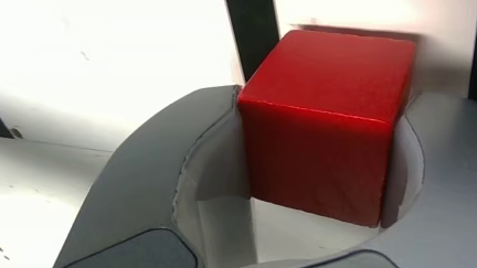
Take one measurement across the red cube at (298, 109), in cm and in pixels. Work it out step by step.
Physical size ≈ 3.8 cm
Edges: (237, 95), (394, 132)
Size in the image = √((394 - 237)² + (132 - 95)²) = 161 px
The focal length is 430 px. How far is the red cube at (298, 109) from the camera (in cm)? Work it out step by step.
Depth = focal length · physical size / size in the image = 430 · 3.8 / 161 = 10.1 cm
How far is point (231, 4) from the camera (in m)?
0.151
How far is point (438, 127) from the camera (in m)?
0.090
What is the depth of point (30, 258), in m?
0.407
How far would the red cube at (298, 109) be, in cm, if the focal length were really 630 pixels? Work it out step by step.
Depth = focal length · physical size / size in the image = 630 · 3.8 / 161 = 14.9 cm
